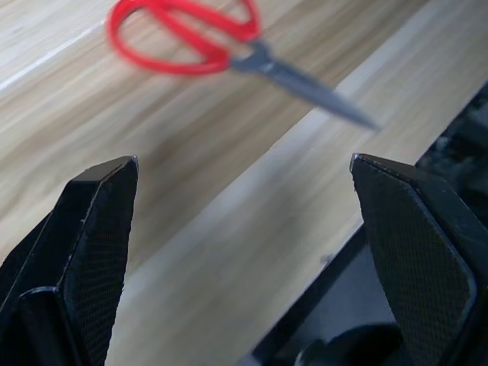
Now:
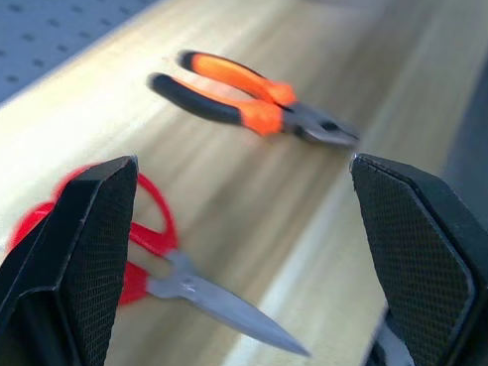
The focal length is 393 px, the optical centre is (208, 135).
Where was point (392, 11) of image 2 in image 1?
out of view
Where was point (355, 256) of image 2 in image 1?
[442, 62]
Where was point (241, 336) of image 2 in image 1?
[314, 109]
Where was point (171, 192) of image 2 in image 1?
out of view
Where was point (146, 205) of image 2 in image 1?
[232, 4]
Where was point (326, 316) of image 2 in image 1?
[403, 105]
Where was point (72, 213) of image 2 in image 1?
on the gripper
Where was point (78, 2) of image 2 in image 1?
out of view
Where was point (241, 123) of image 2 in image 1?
out of view
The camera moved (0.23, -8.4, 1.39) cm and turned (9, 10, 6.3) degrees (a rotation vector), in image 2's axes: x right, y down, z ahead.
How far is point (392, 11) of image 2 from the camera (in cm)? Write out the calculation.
Same point in image 1: out of view, so can't triangulate
Estimated depth ~ 37.9 cm
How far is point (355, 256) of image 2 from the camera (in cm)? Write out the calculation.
Same point in image 1: (442, 62)
Lens distortion: small
With the camera's turn undone = (442, 62) rotated by (-9, -10, -6.3) degrees = (349, 109)
Disparity in y = 109 - 256 = -147 px
Pixels from centre = 109 - 135 = -26 px
Depth = (focal length * move down - pixels from centre * move ahead) / disparity = (393 * (-8.4) - (-26) * 1.39) / (-147) = (-3301.2 - (-36.14)) / (-147) = -3265.06 / (-147) = 22.2 cm
